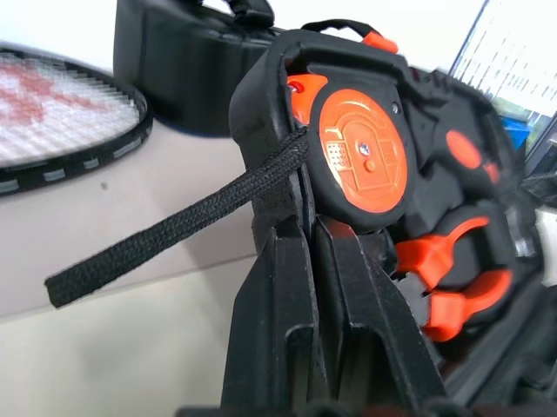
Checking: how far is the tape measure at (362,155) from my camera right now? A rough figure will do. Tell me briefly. Close to 0.12 meters.
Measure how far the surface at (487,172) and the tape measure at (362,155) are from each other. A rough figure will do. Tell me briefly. About 0.11 meters.
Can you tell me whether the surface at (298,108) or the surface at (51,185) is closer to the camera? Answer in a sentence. The surface at (298,108) is closest.
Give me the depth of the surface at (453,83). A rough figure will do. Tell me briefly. Looks like 0.20 meters.
